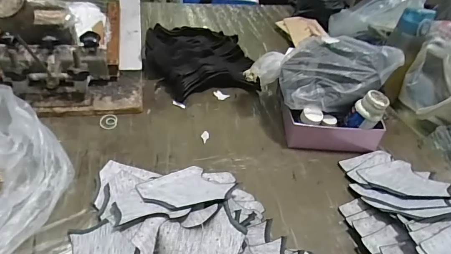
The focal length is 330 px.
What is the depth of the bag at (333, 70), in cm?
61.5
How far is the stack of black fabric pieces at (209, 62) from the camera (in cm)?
78.1
